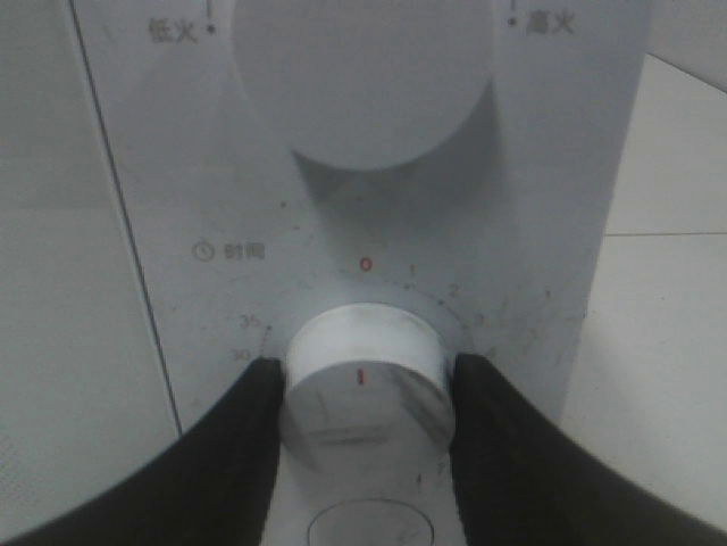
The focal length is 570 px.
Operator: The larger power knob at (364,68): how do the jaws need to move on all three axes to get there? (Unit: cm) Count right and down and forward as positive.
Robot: [-0.1, -6.8, -1.9]
